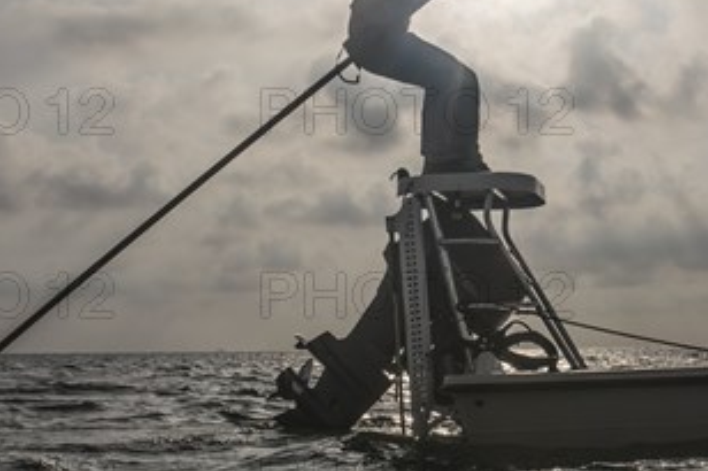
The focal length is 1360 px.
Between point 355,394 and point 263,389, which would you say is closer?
point 355,394

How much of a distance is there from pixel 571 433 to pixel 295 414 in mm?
4359

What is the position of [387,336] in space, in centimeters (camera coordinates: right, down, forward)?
(39, 117, 1590)

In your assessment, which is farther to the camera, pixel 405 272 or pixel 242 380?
pixel 242 380

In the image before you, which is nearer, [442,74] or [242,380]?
[442,74]

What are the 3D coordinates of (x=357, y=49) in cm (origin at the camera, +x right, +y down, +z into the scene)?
(4, -217, 1585)

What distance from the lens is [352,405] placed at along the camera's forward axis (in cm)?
1602

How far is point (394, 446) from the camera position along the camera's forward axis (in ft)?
51.5

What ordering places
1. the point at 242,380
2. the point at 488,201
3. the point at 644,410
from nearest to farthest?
1. the point at 644,410
2. the point at 488,201
3. the point at 242,380

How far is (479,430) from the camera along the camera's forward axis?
43.9 feet

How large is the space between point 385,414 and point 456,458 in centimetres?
946

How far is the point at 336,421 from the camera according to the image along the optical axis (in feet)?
52.9

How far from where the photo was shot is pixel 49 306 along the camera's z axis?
17.5 metres

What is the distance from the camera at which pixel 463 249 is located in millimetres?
15467

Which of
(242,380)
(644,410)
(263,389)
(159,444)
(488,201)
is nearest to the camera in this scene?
(644,410)

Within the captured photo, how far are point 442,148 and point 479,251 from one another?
4.15ft

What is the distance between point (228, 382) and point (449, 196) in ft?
95.3

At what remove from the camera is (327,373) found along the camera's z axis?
16.2 m

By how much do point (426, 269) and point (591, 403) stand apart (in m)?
2.71

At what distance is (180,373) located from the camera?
56327 mm

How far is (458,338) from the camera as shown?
47.9 ft

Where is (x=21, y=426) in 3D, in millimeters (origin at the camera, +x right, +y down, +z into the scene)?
(-5164, 2971, 22065)

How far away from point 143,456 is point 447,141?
5201 millimetres
